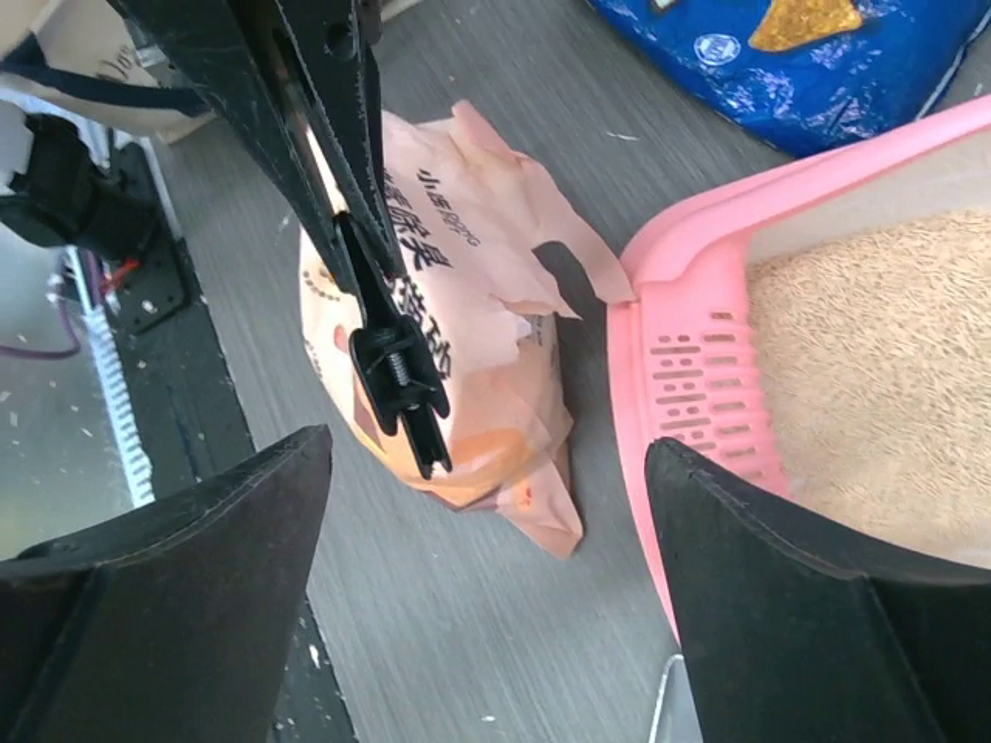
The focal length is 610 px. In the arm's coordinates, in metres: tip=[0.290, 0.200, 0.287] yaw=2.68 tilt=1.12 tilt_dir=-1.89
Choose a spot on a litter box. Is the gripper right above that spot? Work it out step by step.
Litter box: pixel (683, 355)
Spot straight below the gripper: (604, 488)
Offset right in the image ~ 0.052 m
Offset up in the image ~ 0.064 m
Image right, in the arm's axes = (cos(yaw), sin(yaw)) = (cos(2.68), sin(2.68)) = (-0.895, 0.445)
Image up, in the arm's axes = (-sin(yaw), cos(yaw)) = (-0.445, -0.895)
Move = offset right * image right + offset up * image up = 0.052 * (-0.895, 0.445) + 0.064 * (-0.445, -0.895) = (-0.075, -0.034) m
Target = tip + move = (0.290, 0.200) + (-0.075, -0.034) = (0.215, 0.166) m
Length of the move = sqrt((-0.075)**2 + (-0.034)**2) = 0.082 m
Lined up (within 0.02 m)? 0.082 >= 0.02, so no
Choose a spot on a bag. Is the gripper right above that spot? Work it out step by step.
Bag: pixel (473, 205)
Spot straight below the gripper: (604, 488)
Offset right in the image ~ -0.061 m
Offset up in the image ~ 0.159 m
Image right, in the arm's axes = (cos(yaw), sin(yaw)) = (cos(2.68), sin(2.68)) = (-0.895, 0.445)
Image up, in the arm's axes = (-sin(yaw), cos(yaw)) = (-0.445, -0.895)
Move = offset right * image right + offset up * image up = -0.061 * (-0.895, 0.445) + 0.159 * (-0.445, -0.895) = (-0.016, -0.169) m
Target = tip + move = (0.290, 0.200) + (-0.016, -0.169) = (0.274, 0.031) m
Length of the move = sqrt((-0.016)**2 + (-0.169)**2) = 0.170 m
Lined up (within 0.02 m)? 0.170 >= 0.02, so no
